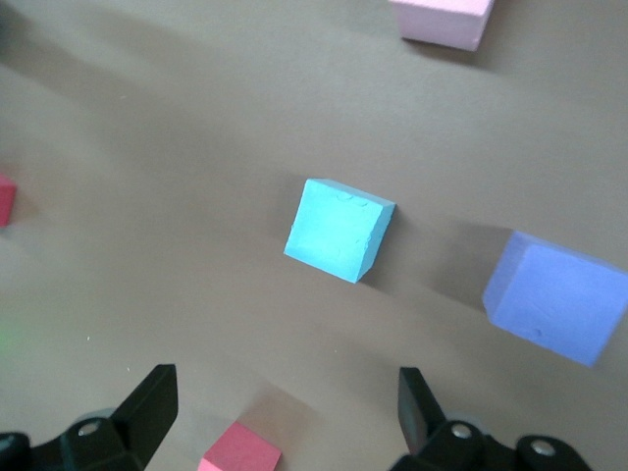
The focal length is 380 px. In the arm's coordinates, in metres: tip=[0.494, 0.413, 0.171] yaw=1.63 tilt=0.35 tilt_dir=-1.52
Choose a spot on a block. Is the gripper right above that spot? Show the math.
Block: pixel (552, 294)
Going straight down, the gripper lands at: (373, 282)
Error right in the picture ≈ 0.124 m
Error up in the picture ≈ 0.015 m (as if seen from straight overhead; perspective puts the point's pixel below the landing spot)
Picture right, in the arm's axes = (cos(yaw), sin(yaw)) = (cos(1.63), sin(1.63)) = (-0.059, 0.998)
Picture up, in the arm's axes = (-sin(yaw), cos(yaw)) = (-0.998, -0.059)
Move = error right × picture right + error up × picture up = 0.124 × (-0.059, 0.998) + 0.015 × (-0.998, -0.059) = (-0.022, 0.123) m
Target = tip + move = (0.494, 0.413) + (-0.022, 0.123) = (0.472, 0.536) m
Distance to move = √((-0.022)² + 0.123²) = 0.125 m
Lined up (within 0.02 m)? 0.125 ≥ 0.02, so no
